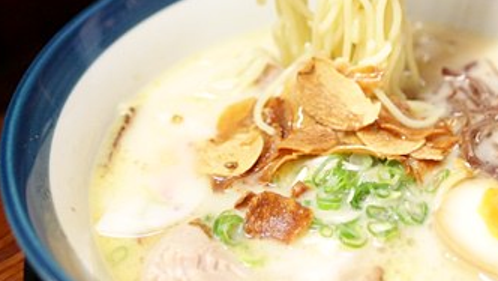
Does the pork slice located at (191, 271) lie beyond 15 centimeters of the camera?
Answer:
yes
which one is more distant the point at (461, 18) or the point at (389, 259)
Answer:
point at (461, 18)
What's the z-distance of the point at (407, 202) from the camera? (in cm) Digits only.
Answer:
34.4
